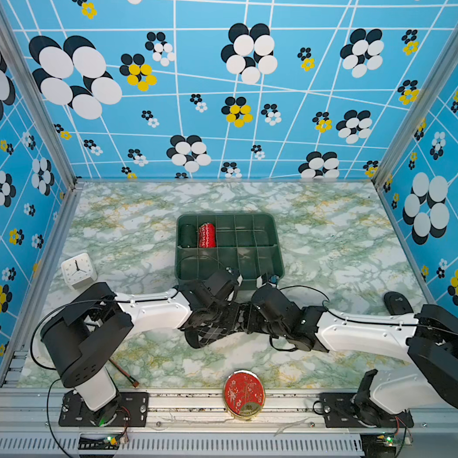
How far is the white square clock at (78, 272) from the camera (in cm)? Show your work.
Endpoints: (62, 278), (94, 266)
Actual span ~ 9.7 cm
Span in the image = sqrt((94 - 62)**2 + (278 - 266)**2) = 34 px
Focal length ~ 320 px
Depth = focal length * actual span / span in the image = 320 * 9.7 / 34 = 91.3 cm
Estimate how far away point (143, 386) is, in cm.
78.8
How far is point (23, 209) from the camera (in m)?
0.975
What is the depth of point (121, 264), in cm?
100.2
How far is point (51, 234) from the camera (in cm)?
113.6
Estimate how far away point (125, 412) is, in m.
0.741
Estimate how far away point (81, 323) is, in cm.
49.7
